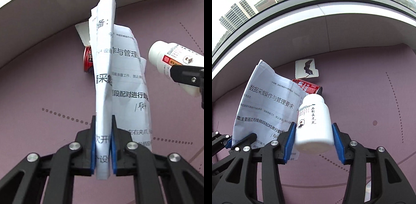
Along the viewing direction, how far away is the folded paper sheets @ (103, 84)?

9.7 centimetres.

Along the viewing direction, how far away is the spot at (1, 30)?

20.3 centimetres.

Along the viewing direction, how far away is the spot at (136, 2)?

35.7 centimetres.

